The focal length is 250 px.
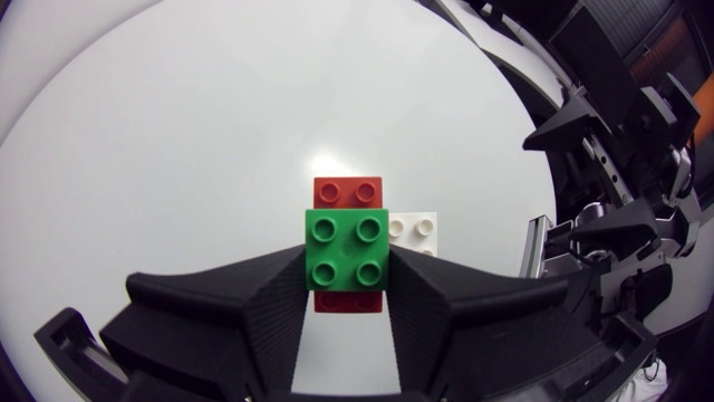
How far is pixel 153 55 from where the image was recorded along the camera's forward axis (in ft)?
0.913

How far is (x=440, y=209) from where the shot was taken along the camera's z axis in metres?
0.320

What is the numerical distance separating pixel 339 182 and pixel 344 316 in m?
0.177

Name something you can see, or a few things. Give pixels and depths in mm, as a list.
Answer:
- white brick (413, 237): 128 mm
- green brick (347, 246): 97 mm
- longer red brick (347, 192): 112 mm

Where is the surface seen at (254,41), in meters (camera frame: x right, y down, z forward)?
(-0.145, -0.225, 0.347)

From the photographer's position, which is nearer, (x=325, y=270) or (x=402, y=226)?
(x=325, y=270)

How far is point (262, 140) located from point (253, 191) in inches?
2.55

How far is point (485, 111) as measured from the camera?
47.3cm

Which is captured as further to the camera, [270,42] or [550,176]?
[550,176]

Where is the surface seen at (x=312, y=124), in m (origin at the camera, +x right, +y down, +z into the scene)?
(-0.040, -0.071, 0.312)

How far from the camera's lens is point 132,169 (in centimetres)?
21.3

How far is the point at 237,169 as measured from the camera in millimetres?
258

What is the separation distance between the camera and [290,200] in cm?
26.3

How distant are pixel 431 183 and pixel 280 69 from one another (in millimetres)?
268

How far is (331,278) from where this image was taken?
0.093m

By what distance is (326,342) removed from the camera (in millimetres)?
212

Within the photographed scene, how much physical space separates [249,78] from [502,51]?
3.031 ft

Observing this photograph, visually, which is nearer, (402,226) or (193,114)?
(402,226)
